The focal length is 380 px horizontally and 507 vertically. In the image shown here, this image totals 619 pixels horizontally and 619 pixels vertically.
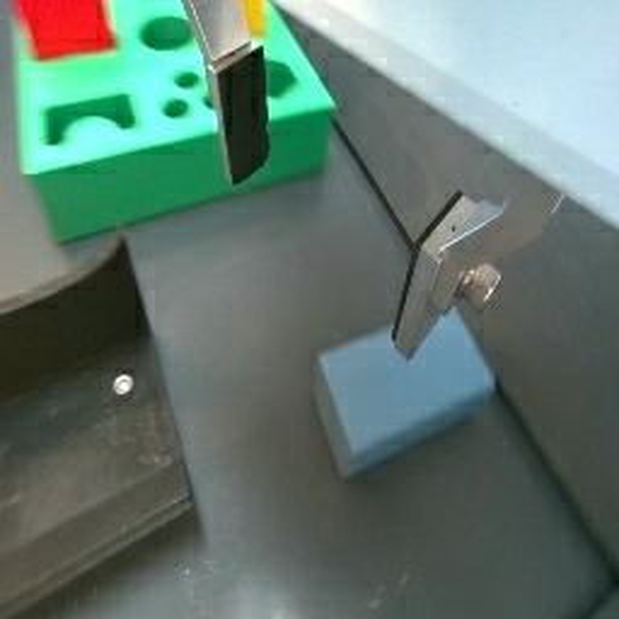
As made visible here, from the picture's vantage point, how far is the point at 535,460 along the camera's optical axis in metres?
0.243

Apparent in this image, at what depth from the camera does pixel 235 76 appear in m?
0.134

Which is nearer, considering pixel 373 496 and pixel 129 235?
pixel 373 496

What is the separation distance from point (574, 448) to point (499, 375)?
52mm

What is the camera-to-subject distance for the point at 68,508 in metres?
0.196

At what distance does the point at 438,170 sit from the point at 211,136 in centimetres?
18.1

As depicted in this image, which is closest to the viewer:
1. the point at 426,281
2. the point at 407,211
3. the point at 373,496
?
the point at 426,281

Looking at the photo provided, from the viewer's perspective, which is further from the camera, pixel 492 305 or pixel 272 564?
pixel 492 305

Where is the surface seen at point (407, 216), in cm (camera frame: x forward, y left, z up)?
(31.7, -8.8, 5.9)

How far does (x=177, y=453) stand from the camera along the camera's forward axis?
21.5 centimetres

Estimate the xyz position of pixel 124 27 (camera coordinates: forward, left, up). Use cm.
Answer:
(33.6, 16.0, 19.1)

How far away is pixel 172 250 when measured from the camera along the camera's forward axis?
0.291 m

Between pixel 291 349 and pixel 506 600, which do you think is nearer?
pixel 506 600

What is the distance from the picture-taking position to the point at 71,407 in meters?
0.220

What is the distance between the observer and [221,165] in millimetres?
303

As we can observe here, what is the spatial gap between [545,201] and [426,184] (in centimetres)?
24.5

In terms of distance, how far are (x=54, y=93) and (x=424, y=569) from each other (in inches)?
13.92

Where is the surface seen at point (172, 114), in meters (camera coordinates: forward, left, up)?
(0.302, 0.104, 0.118)

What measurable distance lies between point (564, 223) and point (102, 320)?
29.4cm

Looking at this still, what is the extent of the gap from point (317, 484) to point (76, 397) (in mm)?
149

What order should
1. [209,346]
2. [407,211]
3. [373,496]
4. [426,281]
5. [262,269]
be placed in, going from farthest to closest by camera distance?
1. [407,211]
2. [262,269]
3. [209,346]
4. [373,496]
5. [426,281]

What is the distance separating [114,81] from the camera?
0.299 m

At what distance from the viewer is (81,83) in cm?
29.3
